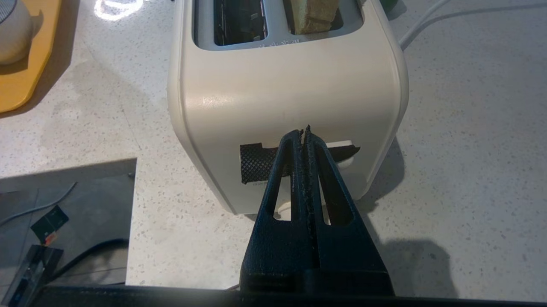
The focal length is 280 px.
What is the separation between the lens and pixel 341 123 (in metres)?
0.13

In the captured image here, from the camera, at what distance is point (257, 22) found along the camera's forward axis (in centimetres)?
15.9

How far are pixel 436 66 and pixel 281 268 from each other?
0.37m

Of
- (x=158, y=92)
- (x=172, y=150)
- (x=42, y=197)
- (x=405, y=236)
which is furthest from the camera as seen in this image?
(x=42, y=197)

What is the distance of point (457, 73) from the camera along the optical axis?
33.7cm

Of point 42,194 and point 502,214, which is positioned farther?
point 42,194

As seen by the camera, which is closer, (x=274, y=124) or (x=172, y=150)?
(x=274, y=124)

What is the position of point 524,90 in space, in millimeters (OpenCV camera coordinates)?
(297, -77, 319)

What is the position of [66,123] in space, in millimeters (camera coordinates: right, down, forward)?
(-261, -40, 339)

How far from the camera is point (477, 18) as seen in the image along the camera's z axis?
37.5cm

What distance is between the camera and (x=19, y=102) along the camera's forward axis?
339 millimetres

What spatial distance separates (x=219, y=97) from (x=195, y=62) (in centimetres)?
2.6

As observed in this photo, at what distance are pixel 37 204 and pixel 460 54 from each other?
1637mm

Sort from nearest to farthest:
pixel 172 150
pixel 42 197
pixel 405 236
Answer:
pixel 405 236 < pixel 172 150 < pixel 42 197

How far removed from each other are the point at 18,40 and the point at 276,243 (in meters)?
0.47

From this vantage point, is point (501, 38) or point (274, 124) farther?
point (501, 38)

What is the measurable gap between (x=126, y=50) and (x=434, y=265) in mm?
457

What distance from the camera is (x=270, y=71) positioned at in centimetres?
13.4

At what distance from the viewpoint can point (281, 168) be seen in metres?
0.11

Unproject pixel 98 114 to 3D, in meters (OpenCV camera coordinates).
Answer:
(-0.222, -0.052, 0.342)

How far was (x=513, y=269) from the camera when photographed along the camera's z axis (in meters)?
0.24

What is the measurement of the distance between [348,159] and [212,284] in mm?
179

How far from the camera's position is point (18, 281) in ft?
3.40
